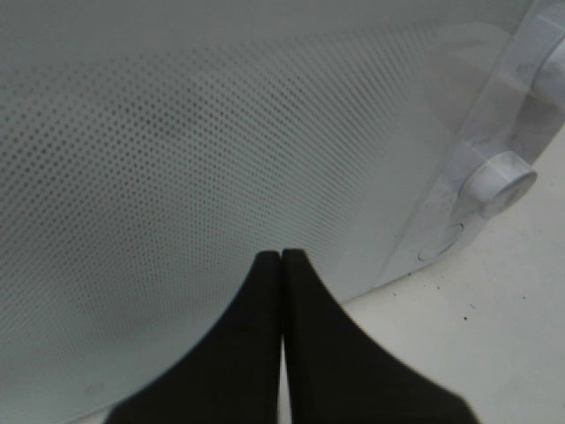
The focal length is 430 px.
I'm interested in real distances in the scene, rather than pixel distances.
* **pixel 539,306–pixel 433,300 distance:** 7.9 cm.
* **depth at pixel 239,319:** 8.4 cm.
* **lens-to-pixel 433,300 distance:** 31.2 cm.
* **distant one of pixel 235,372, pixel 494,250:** Pixel 494,250.
